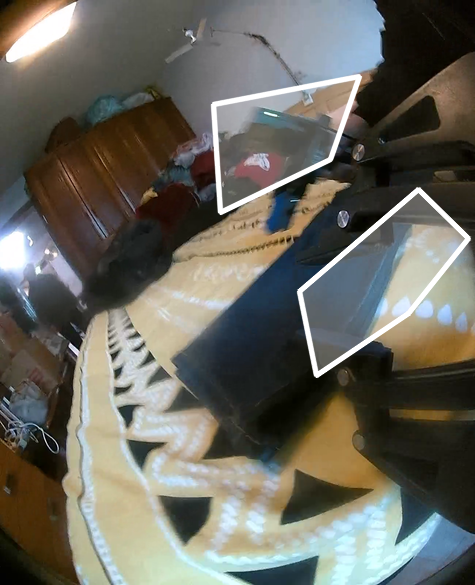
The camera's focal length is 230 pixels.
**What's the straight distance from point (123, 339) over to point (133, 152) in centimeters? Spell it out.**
Two hundred fifty centimetres.

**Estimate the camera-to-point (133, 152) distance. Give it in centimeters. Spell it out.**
One hundred ninety-six centimetres.

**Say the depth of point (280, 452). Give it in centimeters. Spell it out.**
Eleven centimetres.

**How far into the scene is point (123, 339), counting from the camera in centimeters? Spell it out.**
Forty-three centimetres.

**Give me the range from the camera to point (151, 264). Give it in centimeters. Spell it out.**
Eighty-three centimetres.

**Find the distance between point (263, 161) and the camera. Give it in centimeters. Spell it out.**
One hundred thirty-three centimetres.

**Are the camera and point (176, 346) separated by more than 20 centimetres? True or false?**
True.

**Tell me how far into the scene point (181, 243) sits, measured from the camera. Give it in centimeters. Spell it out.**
One hundred thirty-three centimetres.

